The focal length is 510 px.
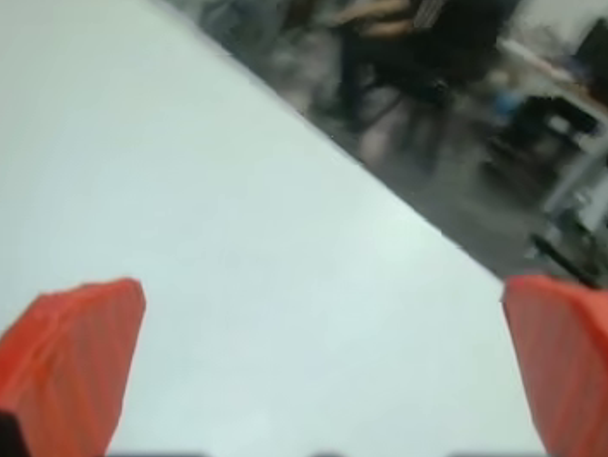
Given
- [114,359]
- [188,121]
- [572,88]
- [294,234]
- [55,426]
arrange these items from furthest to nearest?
1. [572,88]
2. [188,121]
3. [294,234]
4. [114,359]
5. [55,426]

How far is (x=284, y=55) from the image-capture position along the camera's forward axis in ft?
11.290

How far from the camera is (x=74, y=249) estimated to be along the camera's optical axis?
1.173ft

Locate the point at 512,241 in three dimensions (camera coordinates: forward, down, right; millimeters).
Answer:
(2595, 65, 1053)

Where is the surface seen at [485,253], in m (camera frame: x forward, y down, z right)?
(2.338, 0.113, 0.826)

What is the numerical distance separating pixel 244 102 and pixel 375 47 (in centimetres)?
209.2

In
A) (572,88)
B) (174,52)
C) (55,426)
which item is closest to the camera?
(55,426)

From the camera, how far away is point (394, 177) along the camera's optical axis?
8.730ft

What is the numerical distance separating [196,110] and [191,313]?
365 millimetres

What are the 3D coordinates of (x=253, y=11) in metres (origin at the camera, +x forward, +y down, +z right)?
(3.211, -1.195, -0.281)

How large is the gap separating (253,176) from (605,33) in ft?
11.100

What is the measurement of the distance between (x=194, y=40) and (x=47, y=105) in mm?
433

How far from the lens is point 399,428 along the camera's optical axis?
0.340 meters

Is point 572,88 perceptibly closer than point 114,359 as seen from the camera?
No

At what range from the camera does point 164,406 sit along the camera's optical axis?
0.909 feet

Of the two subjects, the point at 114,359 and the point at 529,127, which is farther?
the point at 529,127

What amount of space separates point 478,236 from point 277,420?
2338 millimetres

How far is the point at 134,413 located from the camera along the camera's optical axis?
0.873 feet

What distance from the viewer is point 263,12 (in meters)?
3.258

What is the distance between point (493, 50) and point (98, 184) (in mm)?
2533

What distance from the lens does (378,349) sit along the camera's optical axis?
16.07 inches

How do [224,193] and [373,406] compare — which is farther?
[224,193]

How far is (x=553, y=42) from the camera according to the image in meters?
3.594
